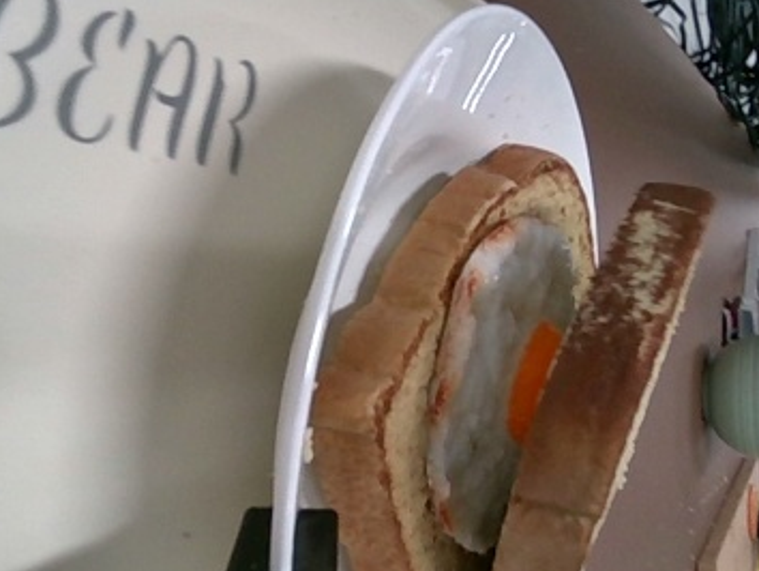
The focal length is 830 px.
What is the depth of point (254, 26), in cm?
21.5
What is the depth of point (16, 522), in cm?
14.9
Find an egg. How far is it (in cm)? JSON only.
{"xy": [507, 376], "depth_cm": 20.4}
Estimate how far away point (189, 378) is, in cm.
19.0
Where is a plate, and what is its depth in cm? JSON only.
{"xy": [451, 119], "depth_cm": 22.7}
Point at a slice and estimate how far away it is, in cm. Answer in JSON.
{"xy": [609, 385], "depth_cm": 16.4}
